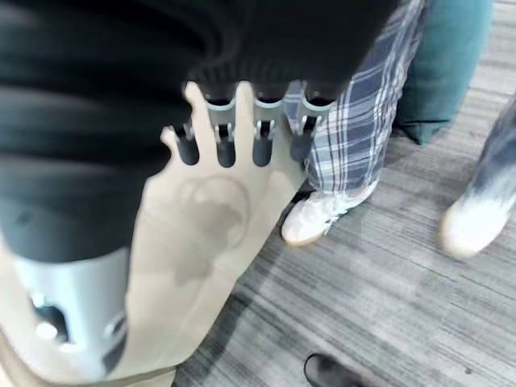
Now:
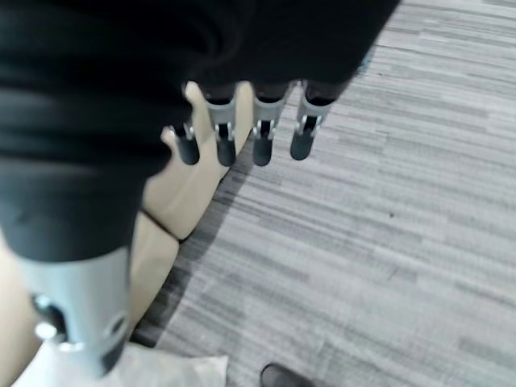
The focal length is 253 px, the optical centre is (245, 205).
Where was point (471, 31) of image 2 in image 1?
out of view
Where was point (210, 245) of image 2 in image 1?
[218, 361]
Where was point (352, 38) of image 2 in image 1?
on the gripper
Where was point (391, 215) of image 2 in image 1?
[469, 372]
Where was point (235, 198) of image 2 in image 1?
[255, 297]
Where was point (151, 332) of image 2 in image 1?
out of view
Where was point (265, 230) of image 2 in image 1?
[288, 355]
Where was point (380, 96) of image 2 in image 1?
[467, 168]
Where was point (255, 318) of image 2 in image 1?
out of view
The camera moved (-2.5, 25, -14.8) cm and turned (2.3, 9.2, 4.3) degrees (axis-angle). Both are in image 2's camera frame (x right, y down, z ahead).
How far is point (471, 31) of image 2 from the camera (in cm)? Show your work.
Same point in image 1: out of view, so can't triangulate
Depth by eye ≈ 85.3 cm
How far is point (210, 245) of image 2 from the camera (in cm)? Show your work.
Same point in image 1: (218, 361)
Lens distortion: small
With the camera's turn undone = (218, 361) rotated by (-2.3, -9.2, -4.3) degrees = (188, 383)
Shift in y = 383 − 245 = 138 px
Pixels from centre = 383 − 205 = 178 px
Depth = (focal length × move down − pixels from centre × move ahead) / shift = (253 × 25 − 178 × (-14.8)) / 138 = (6325 − (-2634.4)) / 138 = 8959.4 / 138 = 64.9 cm
